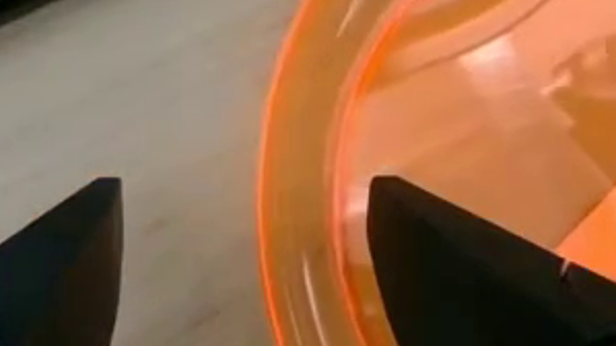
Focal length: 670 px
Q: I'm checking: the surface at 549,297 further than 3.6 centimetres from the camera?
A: Yes
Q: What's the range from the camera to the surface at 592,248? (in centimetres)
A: About 14 centimetres
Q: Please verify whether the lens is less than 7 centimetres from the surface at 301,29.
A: No
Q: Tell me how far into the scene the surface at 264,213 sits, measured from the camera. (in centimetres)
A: About 12 centimetres
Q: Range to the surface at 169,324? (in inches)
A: About 5 inches
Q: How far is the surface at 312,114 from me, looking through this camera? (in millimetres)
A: About 124 millimetres
